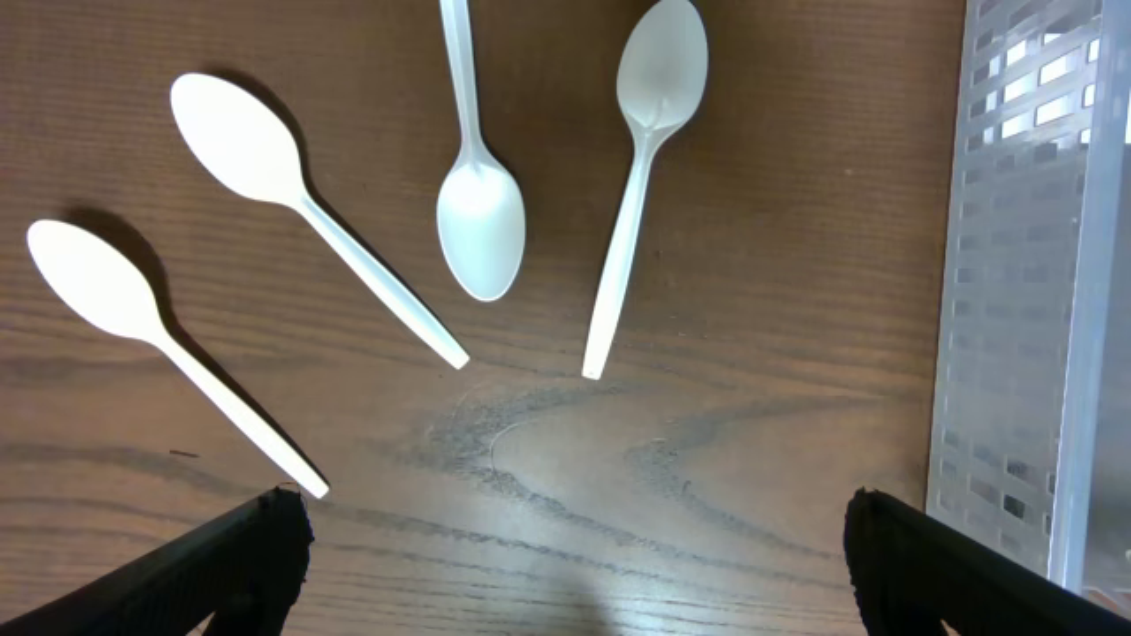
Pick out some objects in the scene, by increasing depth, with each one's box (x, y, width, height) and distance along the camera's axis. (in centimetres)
1. white plastic basket: [926, 0, 205, 613]; 18.5 cm
2. white plastic spoon: [583, 0, 126, 380]; 24.2 cm
3. white plastic spoon: [171, 74, 297, 295]; 24.5 cm
4. white plastic spoon: [436, 0, 89, 302]; 24.5 cm
5. white plastic spoon: [27, 221, 302, 277]; 25.0 cm

